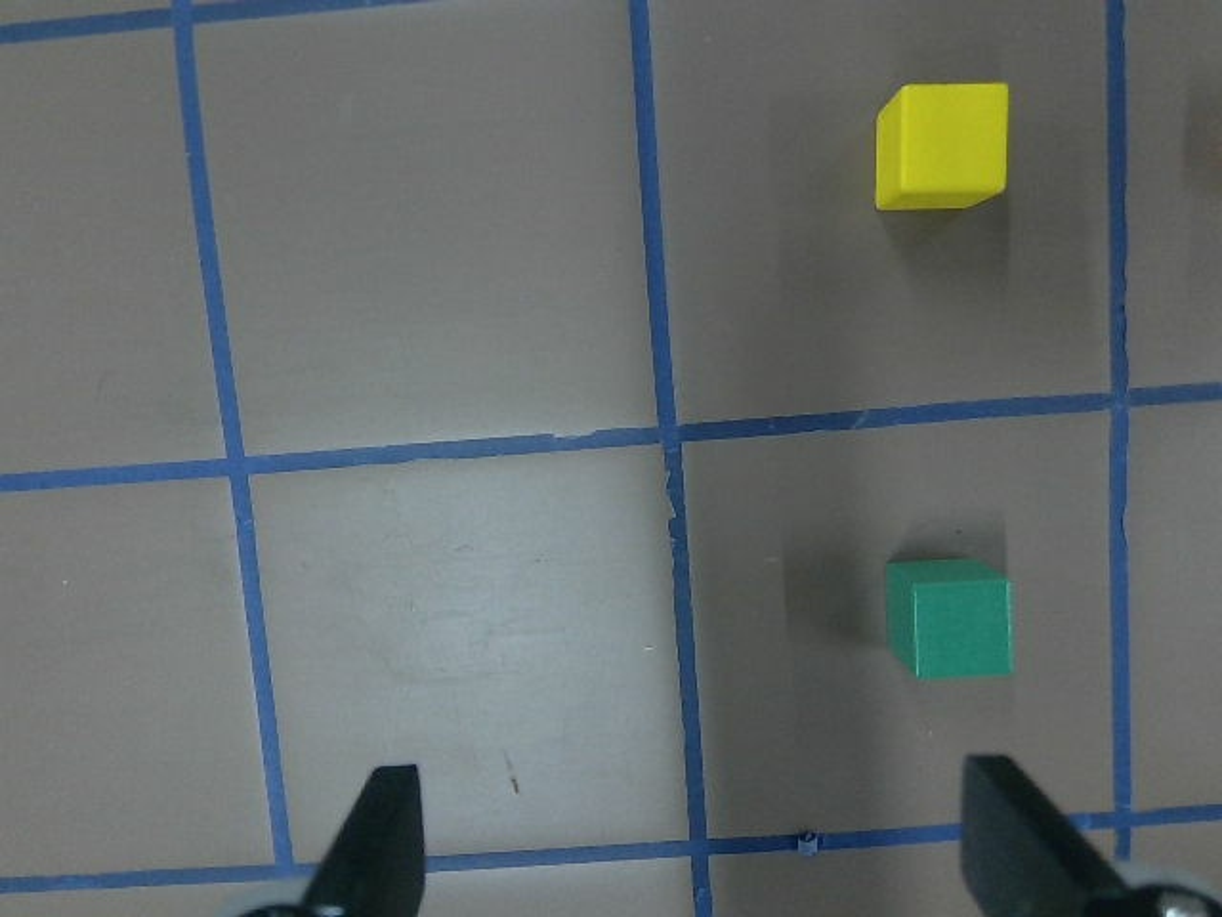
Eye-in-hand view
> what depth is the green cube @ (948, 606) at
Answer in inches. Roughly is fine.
17 inches.
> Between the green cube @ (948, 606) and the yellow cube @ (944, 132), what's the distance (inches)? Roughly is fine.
9 inches.
